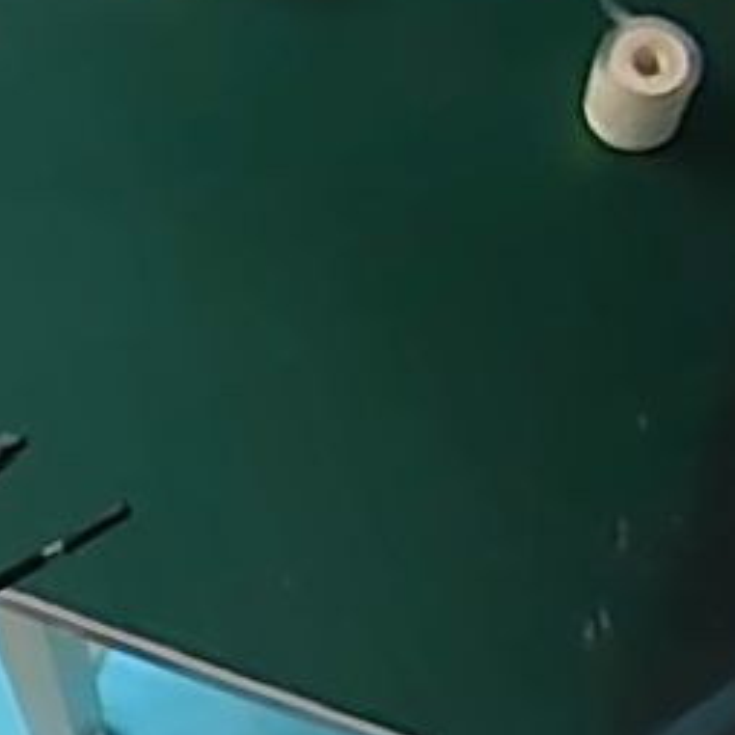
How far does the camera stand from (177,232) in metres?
0.606

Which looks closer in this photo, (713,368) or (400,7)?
(713,368)

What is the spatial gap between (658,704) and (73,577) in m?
0.190

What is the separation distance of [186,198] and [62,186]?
0.044 m

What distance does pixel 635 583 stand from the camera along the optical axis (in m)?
0.562

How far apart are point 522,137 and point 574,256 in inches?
2.01

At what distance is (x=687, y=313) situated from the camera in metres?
0.599

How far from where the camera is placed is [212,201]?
0.614 metres

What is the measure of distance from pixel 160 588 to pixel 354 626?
65mm

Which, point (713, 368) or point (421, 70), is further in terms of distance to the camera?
point (421, 70)

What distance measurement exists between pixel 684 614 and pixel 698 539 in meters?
0.026

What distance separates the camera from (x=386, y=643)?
562mm

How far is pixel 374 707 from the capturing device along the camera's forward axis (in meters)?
0.554

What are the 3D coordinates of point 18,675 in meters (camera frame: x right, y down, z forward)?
(-0.241, 0.213, 1.180)

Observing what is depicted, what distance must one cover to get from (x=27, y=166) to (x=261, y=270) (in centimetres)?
8.9

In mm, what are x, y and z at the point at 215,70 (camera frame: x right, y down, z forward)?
(-55, -107, 630)

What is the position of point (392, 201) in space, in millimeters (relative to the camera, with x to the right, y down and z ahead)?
(8, -59, 625)

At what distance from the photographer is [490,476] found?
1.917ft

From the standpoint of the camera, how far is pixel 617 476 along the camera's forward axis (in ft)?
1.903

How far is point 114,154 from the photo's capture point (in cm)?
61.1

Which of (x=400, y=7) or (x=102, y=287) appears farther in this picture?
(x=400, y=7)
